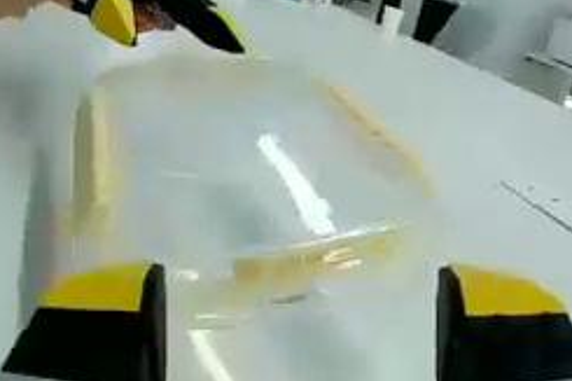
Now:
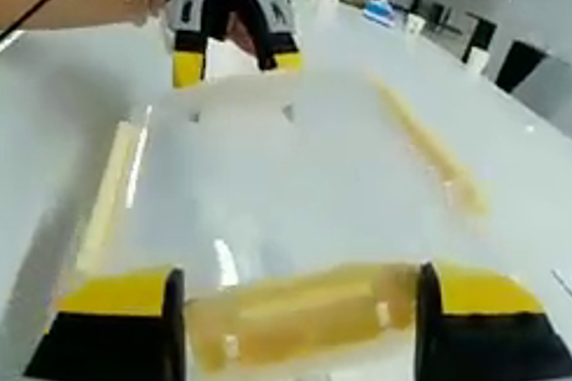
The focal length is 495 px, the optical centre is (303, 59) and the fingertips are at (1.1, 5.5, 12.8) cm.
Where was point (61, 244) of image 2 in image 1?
[47, 231]
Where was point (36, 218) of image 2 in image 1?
[18, 213]
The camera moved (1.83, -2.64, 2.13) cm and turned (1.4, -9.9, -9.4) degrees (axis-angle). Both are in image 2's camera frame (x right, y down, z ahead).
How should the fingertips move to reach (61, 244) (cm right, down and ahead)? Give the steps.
In image 1: (47, 231)
Lens distortion: too large to triangulate
Estimated depth ≈ 24.9 cm
Right of the camera ≈ -14.1 cm
Down from the camera ≈ 10.8 cm
From the fingertips = (right, down, depth) − fingertips = (-14.1, 10.8, 24.9) − (1.1, 5.5, 12.8) = (-15.2, 5.3, 12.1) cm
Would closing now pinch that exact spot? no
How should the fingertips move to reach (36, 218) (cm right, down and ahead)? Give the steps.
In image 1: (18, 213)
Lens distortion: too large to triangulate
Estimated depth ≈ 25.7 cm
Right of the camera ≈ -16.2 cm
Down from the camera ≈ 9.7 cm
From the fingertips = (right, down, depth) − fingertips = (-16.2, 9.7, 25.7) − (1.1, 5.5, 12.8) = (-17.3, 4.2, 12.9) cm
Would closing now pinch that exact spot? no
